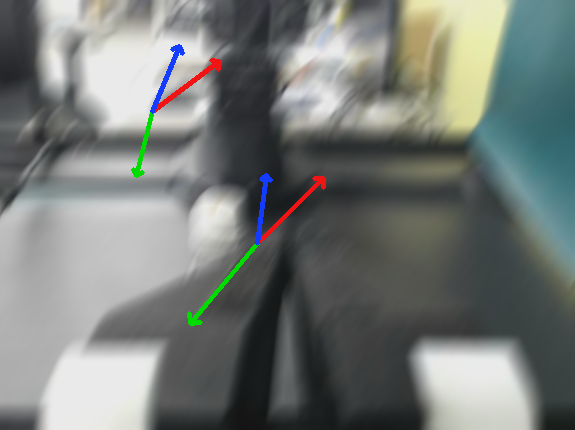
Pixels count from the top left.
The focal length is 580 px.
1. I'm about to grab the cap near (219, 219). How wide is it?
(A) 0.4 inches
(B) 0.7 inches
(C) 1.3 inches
C
